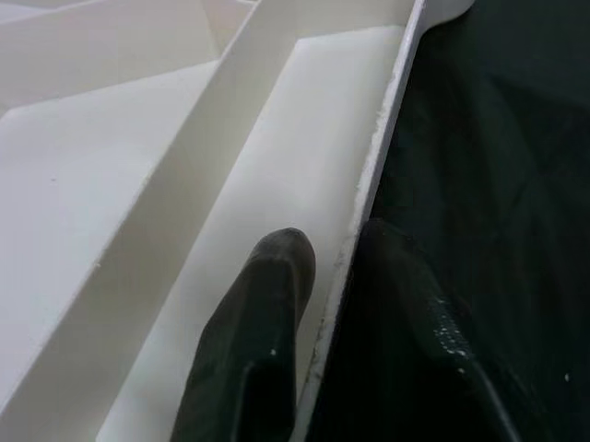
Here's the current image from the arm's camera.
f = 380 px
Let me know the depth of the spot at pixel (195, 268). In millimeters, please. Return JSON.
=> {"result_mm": 143}
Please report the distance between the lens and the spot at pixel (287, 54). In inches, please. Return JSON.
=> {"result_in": 8.0}
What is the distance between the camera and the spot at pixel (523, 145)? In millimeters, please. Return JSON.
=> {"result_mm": 135}
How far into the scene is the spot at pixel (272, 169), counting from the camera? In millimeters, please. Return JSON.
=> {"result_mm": 168}
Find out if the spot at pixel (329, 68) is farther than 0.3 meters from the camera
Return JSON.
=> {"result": false}
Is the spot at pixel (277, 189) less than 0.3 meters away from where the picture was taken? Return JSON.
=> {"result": true}
